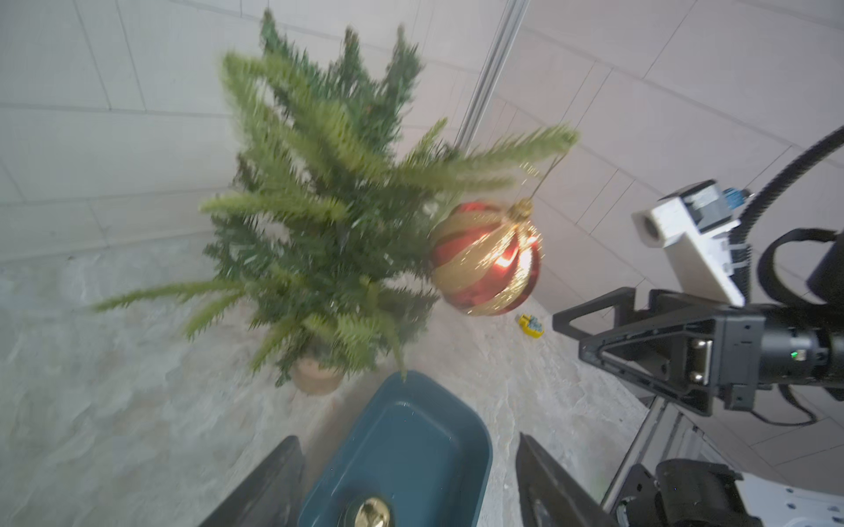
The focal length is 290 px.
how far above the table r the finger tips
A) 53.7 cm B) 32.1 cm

B)

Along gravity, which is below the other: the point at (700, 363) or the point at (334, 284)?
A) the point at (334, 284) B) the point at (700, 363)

A)

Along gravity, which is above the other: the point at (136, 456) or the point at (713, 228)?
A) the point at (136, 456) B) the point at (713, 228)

B)

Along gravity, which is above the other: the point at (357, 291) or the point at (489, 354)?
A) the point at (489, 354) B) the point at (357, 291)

B)

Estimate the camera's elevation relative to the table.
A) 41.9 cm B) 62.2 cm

A)

